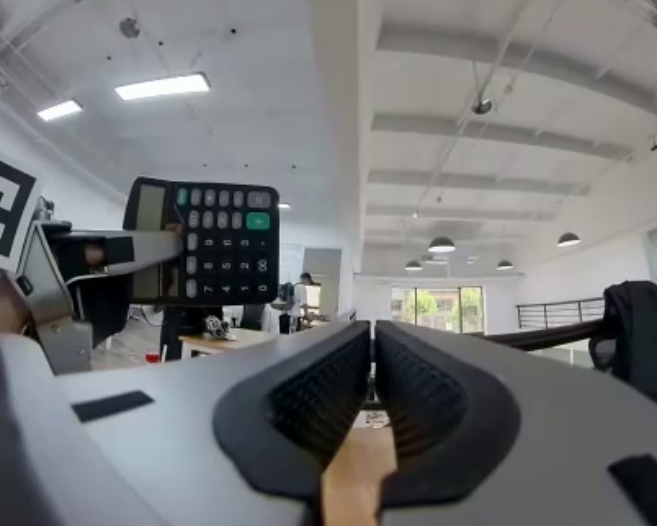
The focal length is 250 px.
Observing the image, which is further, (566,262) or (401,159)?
(566,262)

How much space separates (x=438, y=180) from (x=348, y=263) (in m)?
3.050

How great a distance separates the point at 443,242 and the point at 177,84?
4680mm

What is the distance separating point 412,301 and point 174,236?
740.0cm

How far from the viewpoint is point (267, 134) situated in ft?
12.907

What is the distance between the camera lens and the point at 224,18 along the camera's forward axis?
1.794 metres

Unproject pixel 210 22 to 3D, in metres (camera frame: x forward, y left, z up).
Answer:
(1.830, 1.443, 2.476)

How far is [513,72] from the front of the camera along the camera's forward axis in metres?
1.776

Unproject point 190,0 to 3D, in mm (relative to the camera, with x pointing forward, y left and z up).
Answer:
(1550, 1598, 2519)

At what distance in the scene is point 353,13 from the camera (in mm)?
640

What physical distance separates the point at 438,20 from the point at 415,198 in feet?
13.660

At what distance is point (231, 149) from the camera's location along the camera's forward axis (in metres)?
4.504

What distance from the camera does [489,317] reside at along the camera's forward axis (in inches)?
252.27

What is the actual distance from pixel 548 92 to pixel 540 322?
6458 mm

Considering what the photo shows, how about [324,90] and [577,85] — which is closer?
[324,90]

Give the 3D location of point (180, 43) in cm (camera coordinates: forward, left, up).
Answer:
(210.9, 195.3, 248.4)

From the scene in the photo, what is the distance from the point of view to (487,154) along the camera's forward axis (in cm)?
358.4

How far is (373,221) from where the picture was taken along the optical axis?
6616 millimetres

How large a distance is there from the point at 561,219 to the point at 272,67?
24.841 ft

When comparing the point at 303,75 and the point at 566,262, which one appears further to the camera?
the point at 566,262

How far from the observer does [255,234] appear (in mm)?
245

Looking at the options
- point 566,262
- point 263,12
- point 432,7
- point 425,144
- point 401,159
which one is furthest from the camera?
point 566,262

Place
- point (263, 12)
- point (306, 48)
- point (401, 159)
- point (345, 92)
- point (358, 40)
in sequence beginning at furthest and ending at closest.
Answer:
point (401, 159) → point (306, 48) → point (263, 12) → point (345, 92) → point (358, 40)
